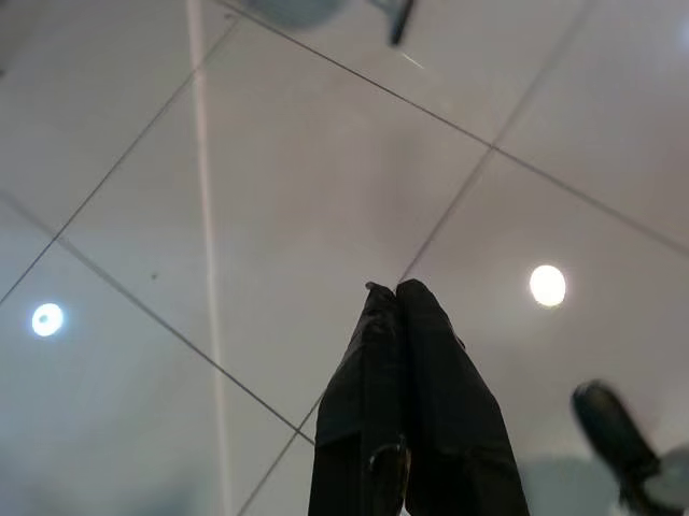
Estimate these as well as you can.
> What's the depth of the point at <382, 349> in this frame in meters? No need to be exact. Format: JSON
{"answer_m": 0.07}
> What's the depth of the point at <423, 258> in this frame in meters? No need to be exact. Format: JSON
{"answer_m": 0.77}
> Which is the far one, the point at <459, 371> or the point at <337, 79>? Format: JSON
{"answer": "point at <337, 79>"}
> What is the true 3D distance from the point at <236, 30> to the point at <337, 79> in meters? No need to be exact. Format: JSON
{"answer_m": 0.25}
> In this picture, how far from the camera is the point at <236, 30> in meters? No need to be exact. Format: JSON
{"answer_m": 0.92}
